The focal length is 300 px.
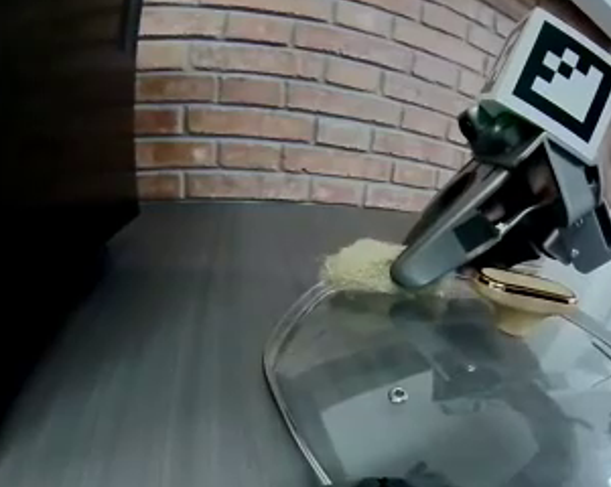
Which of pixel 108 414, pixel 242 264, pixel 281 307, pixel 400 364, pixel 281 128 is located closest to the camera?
pixel 108 414

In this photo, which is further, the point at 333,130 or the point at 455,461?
the point at 333,130

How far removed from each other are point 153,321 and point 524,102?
27.4cm

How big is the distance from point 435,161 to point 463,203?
586 mm

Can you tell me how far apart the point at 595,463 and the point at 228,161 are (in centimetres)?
67.1

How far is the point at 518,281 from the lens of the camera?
0.157 metres

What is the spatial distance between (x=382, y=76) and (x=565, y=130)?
56.4cm

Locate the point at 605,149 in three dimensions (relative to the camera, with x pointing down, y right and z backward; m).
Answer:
(-0.074, 0.180, -0.140)

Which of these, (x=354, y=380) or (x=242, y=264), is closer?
(x=354, y=380)

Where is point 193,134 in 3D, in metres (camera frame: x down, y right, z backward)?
(-0.207, -0.210, -0.593)

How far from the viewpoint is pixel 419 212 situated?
0.728 m

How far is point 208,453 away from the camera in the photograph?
4.67 inches

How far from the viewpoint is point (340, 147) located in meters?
0.650

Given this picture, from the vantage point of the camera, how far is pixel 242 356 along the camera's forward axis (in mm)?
188

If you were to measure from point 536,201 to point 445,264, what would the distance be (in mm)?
71

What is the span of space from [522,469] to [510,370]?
3.33 inches

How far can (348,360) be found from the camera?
0.599 ft

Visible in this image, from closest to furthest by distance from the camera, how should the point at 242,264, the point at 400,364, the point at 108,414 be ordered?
1. the point at 108,414
2. the point at 400,364
3. the point at 242,264

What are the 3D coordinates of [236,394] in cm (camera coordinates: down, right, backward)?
(8.0, -4.1, -15.6)

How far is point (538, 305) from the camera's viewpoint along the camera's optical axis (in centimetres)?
14.2

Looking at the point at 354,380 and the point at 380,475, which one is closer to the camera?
the point at 380,475

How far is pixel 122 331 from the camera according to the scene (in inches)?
8.18

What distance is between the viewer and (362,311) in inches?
9.58
